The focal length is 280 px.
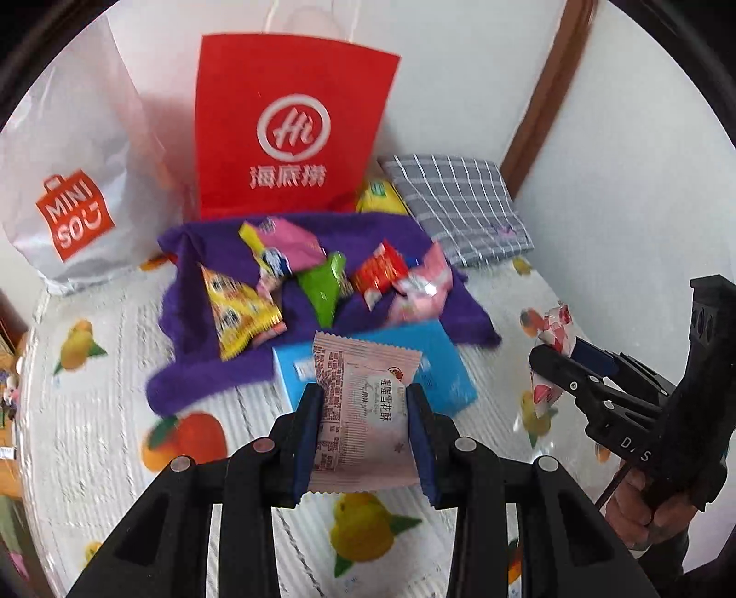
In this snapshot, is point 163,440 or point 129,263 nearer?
point 163,440

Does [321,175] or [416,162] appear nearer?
[321,175]

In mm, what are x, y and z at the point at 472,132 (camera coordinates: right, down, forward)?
(240, -413, 491)

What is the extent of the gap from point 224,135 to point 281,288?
0.613ft

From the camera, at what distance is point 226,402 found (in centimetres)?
21.8

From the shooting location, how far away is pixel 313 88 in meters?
0.225

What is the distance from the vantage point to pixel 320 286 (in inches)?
10.57

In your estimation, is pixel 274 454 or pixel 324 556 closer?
pixel 274 454

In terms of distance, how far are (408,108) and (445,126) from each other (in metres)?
0.102

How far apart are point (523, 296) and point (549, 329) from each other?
34.4cm

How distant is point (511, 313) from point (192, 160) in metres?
0.539

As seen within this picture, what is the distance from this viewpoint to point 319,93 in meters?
0.232

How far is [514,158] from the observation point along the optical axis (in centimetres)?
56.2

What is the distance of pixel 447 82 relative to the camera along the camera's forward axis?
0.376 meters

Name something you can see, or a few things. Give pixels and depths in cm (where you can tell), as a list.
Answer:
- pink packet [364, 414]: 11.0 cm
- bed [92, 437]
- purple towel [207, 373]: 19.6 cm

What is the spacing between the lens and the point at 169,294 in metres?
0.229

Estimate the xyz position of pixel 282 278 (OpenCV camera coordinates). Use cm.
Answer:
(-8.9, -4.5, 29.8)

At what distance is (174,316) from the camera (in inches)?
8.30
